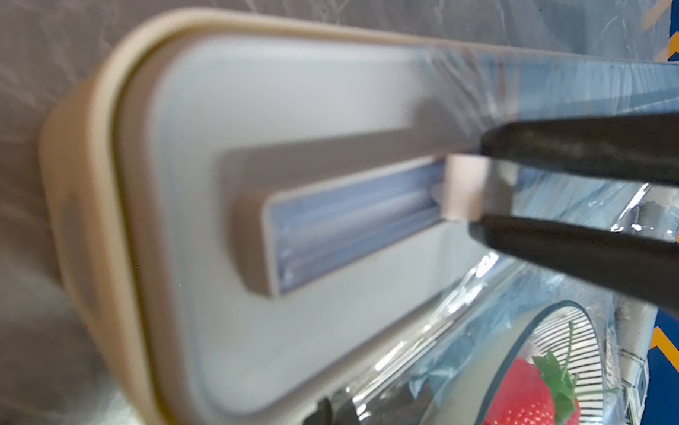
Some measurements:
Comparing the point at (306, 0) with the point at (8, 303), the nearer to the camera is the point at (8, 303).
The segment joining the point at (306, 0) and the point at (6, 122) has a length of nine centimetres.
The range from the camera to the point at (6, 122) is eight centimetres.
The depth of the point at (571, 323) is twenty-one centimetres.
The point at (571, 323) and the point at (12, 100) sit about twenty-four centimetres from each other.
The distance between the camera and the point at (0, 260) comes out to eight centimetres.
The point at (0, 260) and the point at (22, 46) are four centimetres apart.
